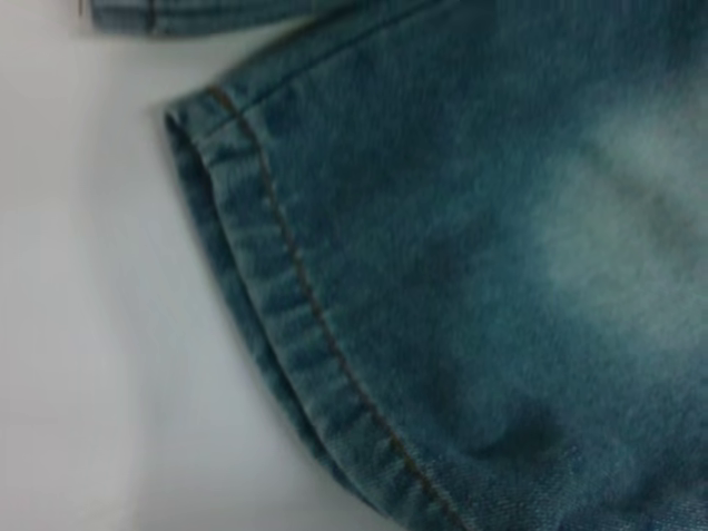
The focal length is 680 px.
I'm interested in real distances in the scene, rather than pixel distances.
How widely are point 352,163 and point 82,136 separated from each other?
8.1 centimetres

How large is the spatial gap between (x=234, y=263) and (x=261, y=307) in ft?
0.052

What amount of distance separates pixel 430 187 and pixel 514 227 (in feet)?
0.104

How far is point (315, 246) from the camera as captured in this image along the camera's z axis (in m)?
0.213

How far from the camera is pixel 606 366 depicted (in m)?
0.230

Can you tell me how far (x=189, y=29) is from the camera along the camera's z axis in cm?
20.5

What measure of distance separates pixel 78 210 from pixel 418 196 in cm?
10.4

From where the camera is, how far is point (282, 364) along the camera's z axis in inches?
8.12

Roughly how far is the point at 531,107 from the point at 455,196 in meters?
0.040

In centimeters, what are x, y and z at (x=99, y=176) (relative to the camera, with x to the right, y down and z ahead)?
(-7.5, -2.6, 20.1)

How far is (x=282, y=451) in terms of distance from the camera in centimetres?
20.5

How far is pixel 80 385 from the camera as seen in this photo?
7.74 inches

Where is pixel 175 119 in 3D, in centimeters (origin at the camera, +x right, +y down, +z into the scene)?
(-5.4, -4.4, 20.5)

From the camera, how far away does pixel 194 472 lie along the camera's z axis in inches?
7.87

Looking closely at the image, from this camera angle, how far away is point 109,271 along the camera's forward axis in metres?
0.200

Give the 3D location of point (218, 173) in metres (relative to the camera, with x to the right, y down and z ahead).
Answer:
(-0.041, -0.028, 0.205)

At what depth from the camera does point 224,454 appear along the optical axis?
202mm

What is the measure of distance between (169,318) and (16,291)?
0.143ft
